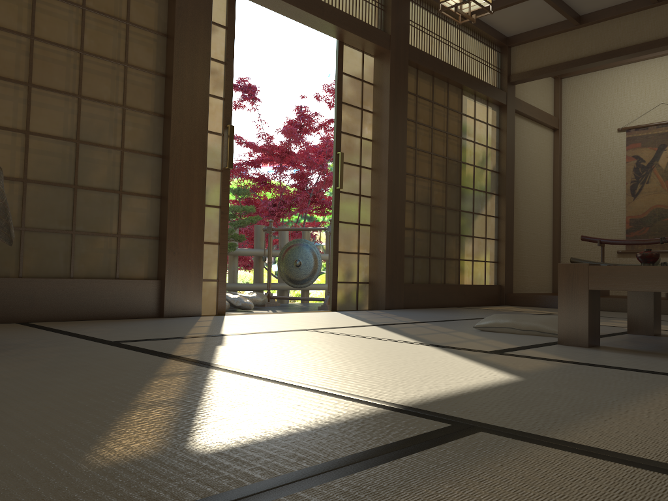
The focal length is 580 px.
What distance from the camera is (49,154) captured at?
3069mm

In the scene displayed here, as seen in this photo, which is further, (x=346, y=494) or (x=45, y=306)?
(x=45, y=306)

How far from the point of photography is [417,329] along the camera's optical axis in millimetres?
3034

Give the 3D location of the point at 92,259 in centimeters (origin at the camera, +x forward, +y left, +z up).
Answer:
(322, 135, -5)

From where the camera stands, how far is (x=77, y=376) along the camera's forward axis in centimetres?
146

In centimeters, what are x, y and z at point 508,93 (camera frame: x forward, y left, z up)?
(645, -195, 175)

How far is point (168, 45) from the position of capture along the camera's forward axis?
354 centimetres

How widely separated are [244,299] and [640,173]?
4.76 metres

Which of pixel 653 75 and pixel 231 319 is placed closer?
pixel 231 319

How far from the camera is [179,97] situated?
3515 mm

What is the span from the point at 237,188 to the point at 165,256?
9.50 ft

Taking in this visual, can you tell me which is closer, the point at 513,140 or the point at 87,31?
the point at 87,31

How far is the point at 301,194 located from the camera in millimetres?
8712

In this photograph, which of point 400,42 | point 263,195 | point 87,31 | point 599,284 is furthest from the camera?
point 263,195

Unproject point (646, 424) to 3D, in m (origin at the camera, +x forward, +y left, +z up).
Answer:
(1.11, -0.60, -0.33)

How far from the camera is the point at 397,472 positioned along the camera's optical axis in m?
0.80

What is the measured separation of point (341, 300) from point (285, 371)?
10.5 feet

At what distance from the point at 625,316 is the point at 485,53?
125 inches

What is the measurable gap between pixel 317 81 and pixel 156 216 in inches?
354

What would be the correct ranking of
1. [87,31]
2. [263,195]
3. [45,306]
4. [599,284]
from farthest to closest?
1. [263,195]
2. [87,31]
3. [45,306]
4. [599,284]

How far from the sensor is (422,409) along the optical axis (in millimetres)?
1181

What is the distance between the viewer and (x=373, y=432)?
998 mm

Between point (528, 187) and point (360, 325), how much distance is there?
14.6ft
